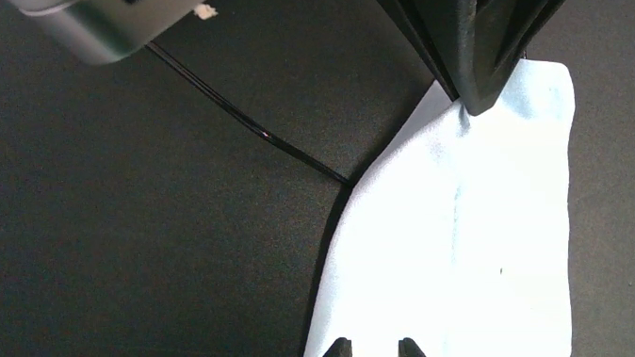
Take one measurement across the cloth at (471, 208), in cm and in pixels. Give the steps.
True size: about 9.2 cm
Edge pixels: (346, 207), (567, 210)
Size in pixels = sqrt((567 - 346)^2 + (210 - 207)^2) = 221 px
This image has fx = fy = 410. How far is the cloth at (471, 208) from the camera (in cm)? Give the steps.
Depth = focal length * true size / size in pixels = 410 * 9.2 / 221 = 17.1 cm
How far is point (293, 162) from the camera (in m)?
0.165
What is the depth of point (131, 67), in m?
0.168
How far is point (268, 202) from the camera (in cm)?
16.0
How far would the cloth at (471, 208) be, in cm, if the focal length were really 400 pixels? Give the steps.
Depth = focal length * true size / size in pixels = 400 * 9.2 / 221 = 16.7 cm
